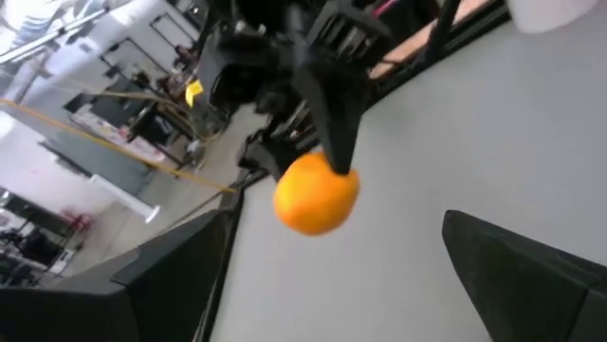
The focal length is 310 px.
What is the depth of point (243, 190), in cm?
75.5
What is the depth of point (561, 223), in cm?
26.9
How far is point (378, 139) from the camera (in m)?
0.525
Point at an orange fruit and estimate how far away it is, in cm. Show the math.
Pixel: (317, 193)
Edges: (282, 177), (349, 213)
Size in pixels = sqrt((349 - 282)^2 + (213 - 177)^2) = 76 px
True size: about 5.0 cm
Depth = focal length * true size / size in pixels = 310 * 5.0 / 76 = 20.4 cm
